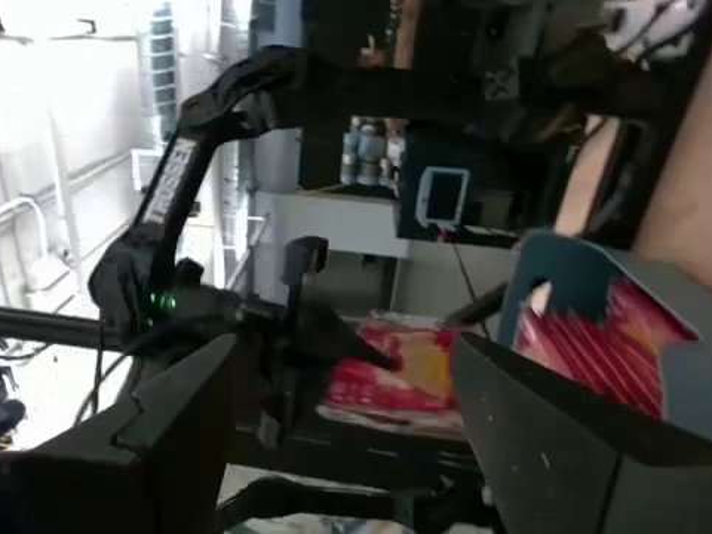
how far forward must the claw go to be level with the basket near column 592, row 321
30 centimetres
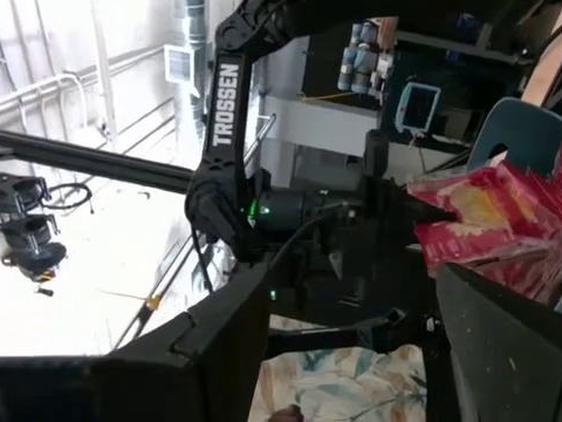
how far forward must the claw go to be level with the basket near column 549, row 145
35 centimetres
